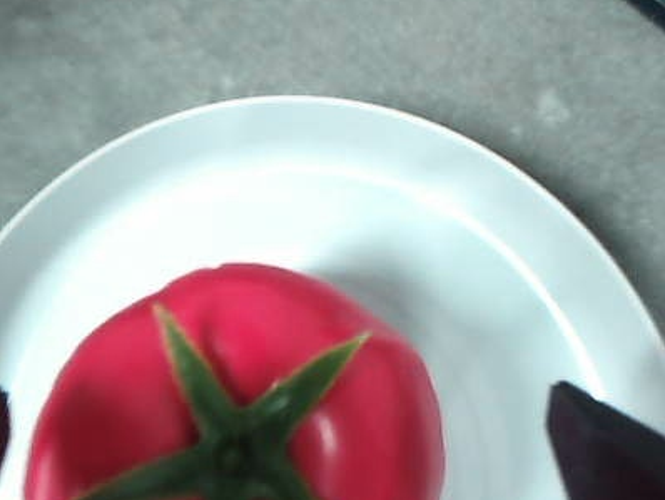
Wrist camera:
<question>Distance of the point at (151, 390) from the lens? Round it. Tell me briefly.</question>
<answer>It's 5 inches away.</answer>
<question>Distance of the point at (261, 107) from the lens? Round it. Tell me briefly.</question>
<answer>It's 8 inches away.</answer>
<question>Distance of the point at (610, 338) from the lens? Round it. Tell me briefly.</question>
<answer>It's 7 inches away.</answer>
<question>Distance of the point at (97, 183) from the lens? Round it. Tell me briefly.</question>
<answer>It's 8 inches away.</answer>
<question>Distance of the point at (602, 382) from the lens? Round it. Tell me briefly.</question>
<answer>It's 7 inches away.</answer>
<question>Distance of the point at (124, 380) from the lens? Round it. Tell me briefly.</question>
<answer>It's 5 inches away.</answer>
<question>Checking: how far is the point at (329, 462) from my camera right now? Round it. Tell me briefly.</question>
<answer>5 inches or so.</answer>
